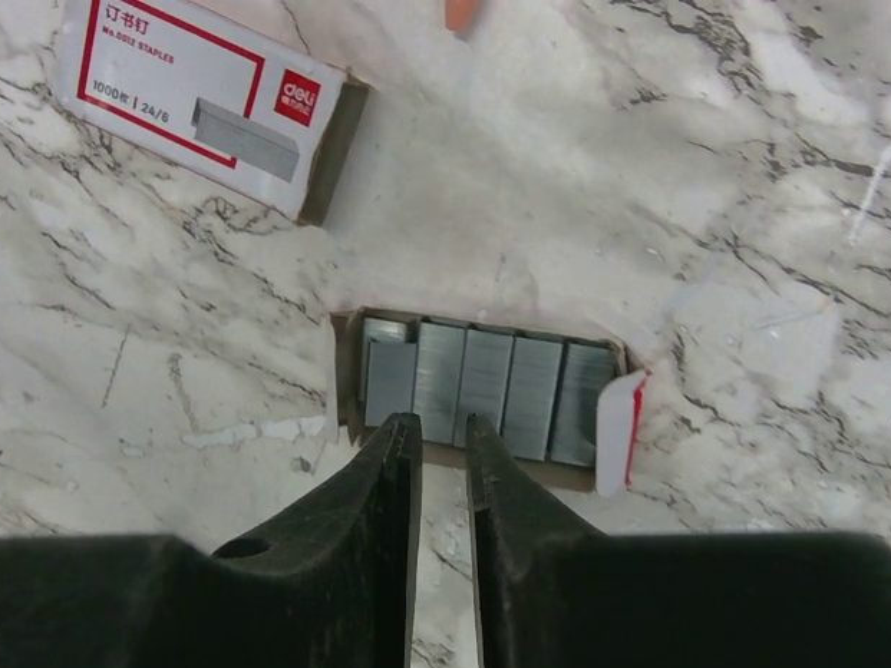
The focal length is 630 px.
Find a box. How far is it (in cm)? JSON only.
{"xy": [184, 82], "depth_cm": 14.6}
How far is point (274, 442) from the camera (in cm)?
19.1
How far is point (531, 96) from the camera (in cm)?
15.0
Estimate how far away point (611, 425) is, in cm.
16.1
